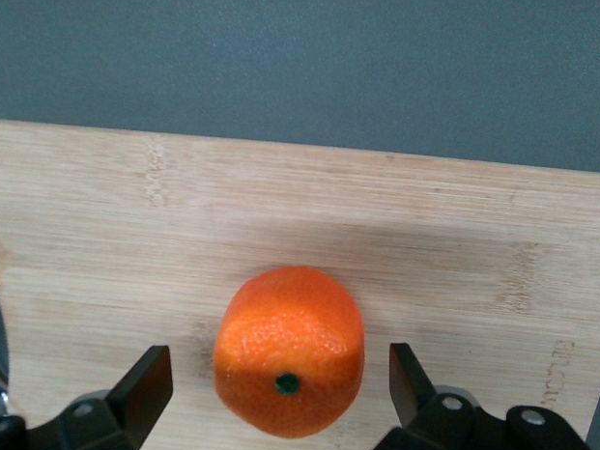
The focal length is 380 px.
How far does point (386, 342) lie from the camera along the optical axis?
0.635ft

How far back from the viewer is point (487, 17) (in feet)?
0.555

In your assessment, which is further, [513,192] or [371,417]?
[371,417]

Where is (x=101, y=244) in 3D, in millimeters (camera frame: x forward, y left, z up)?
(192, 101, -10)

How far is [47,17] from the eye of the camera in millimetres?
181

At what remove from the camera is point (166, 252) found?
0.190m

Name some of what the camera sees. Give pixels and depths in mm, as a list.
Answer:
- orange (290, 351): 140 mm

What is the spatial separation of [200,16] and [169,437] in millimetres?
229

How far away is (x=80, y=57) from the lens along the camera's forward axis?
0.602ft

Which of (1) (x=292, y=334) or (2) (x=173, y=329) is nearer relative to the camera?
(1) (x=292, y=334)

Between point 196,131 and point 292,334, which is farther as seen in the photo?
point 196,131

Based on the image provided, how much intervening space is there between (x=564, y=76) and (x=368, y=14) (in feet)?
0.317

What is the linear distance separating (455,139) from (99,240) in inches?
7.32

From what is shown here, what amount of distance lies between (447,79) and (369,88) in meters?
0.037

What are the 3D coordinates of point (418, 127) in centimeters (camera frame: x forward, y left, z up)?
(18.1, -5.8, 4.7)

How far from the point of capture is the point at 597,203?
172 millimetres

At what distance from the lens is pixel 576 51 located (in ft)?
0.558

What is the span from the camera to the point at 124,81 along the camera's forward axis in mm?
185
